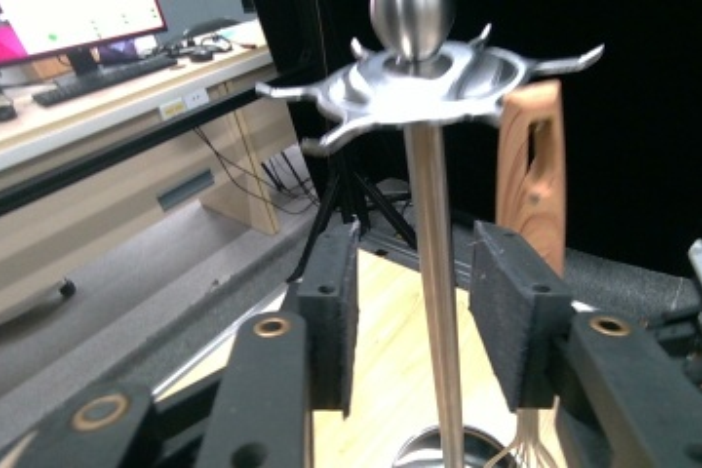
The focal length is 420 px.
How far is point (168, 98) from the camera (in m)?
1.292
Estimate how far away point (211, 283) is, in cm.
159.9
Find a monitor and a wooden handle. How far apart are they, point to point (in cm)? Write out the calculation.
Monitor: at (14, 32), depth ≈ 126.0 cm
Wooden handle: at (535, 116), depth ≈ 11.6 cm
Offset across the image ≈ 125.5 cm
Depth offset = 126.0 − 11.6 = 114.4 cm
Total distance = √(offset across the image² + depth offset²) = √(125.5² + 114.4²) = 169.8 cm
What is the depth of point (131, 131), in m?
1.248
